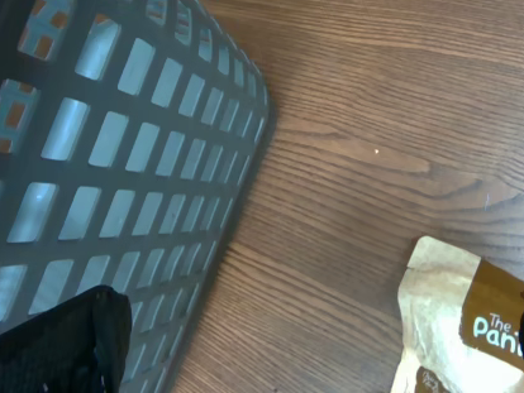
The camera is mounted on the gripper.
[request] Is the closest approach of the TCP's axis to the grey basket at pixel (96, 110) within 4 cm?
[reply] no
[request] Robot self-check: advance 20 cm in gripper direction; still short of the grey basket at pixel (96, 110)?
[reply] no
